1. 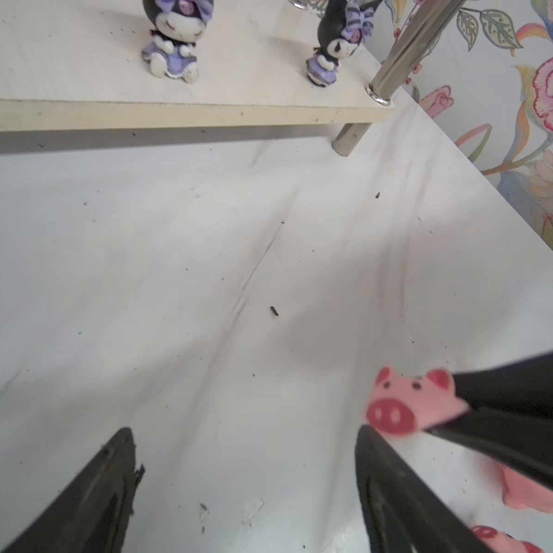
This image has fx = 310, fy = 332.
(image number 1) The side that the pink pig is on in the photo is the right.
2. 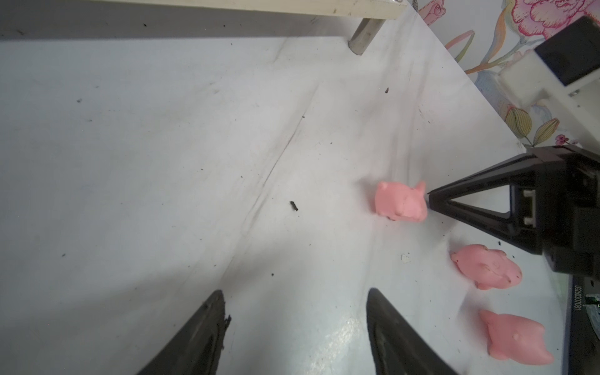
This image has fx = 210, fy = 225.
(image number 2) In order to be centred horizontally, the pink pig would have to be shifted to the left.
